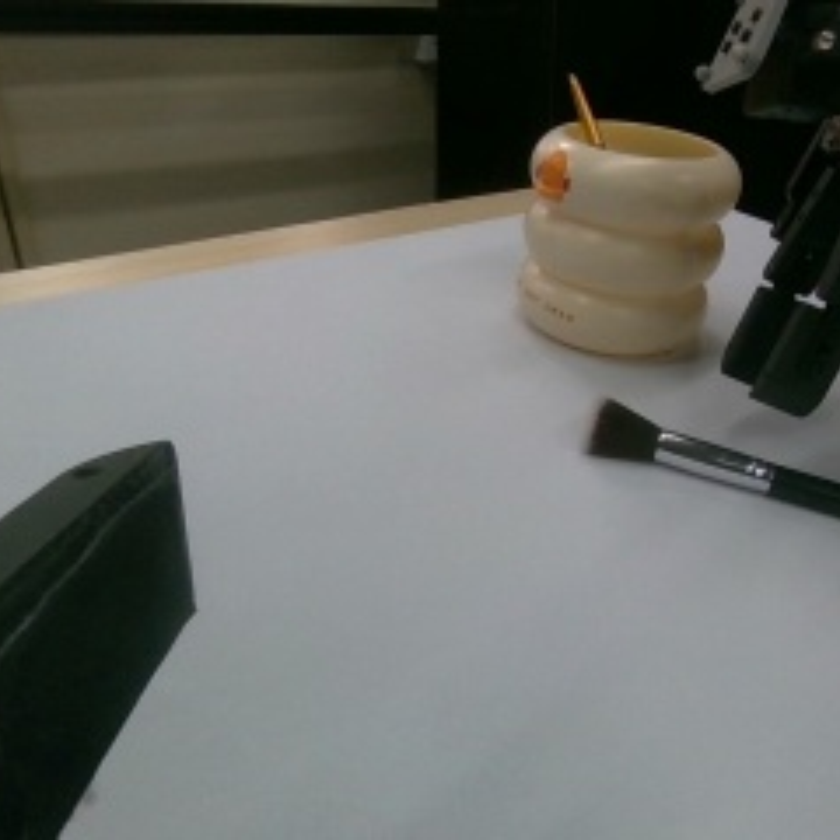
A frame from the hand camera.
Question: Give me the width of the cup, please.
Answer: 9.5cm.

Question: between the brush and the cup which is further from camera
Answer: The cup.

